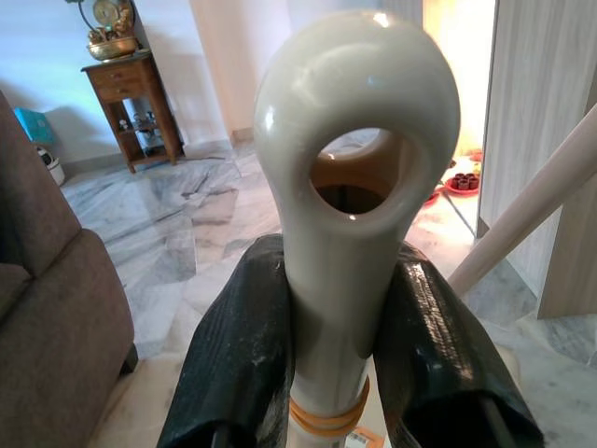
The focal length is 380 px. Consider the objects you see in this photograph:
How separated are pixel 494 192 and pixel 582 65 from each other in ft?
1.61

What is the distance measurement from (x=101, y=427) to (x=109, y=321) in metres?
0.28

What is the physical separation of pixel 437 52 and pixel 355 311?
47mm

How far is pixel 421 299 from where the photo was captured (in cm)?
6.8

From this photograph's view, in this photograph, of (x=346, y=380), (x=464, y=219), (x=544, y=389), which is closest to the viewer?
(x=346, y=380)

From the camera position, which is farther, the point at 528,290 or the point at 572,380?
the point at 528,290

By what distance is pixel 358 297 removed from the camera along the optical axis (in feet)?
0.23

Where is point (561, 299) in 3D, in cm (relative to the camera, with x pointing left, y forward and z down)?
(-65.3, 95.7, 19.6)

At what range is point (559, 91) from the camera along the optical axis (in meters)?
0.79

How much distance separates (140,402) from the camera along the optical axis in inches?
39.59

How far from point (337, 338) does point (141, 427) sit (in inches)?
42.11

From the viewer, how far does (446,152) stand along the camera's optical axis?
6.1 cm

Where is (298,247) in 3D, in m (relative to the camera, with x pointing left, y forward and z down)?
(0.001, 0.065, 0.004)

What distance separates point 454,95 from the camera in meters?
0.06

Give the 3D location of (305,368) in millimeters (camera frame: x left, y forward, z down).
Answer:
(-1, 86, 33)

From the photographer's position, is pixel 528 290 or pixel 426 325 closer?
pixel 426 325

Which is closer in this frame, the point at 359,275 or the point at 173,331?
the point at 359,275

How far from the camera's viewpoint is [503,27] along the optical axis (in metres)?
0.98

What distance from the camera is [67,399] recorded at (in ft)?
2.66

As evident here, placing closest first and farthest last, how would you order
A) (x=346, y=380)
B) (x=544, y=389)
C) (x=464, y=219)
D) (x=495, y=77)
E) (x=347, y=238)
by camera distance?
(x=347, y=238), (x=346, y=380), (x=544, y=389), (x=495, y=77), (x=464, y=219)

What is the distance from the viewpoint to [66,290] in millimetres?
837

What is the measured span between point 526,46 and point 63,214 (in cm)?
114.1
